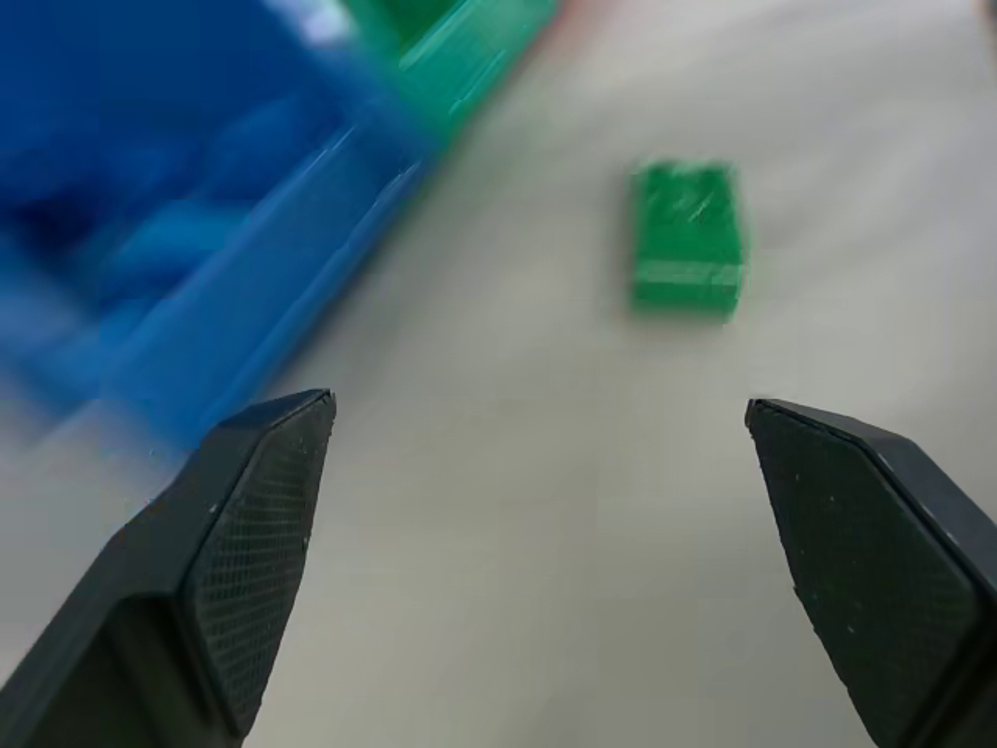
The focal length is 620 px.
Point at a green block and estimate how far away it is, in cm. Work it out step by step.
Position in the image: (690, 245)
Endpoints: (637, 235), (742, 239)
Span in the image = √((742 - 637)² + (239 - 235)²) = 105 px
True span ≈ 3.1 cm
Distance = focal length × true span / span in the image = 620 × 3.1 / 105 = 18.3 cm
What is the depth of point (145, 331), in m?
0.139
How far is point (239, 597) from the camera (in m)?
0.066
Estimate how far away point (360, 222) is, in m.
0.188
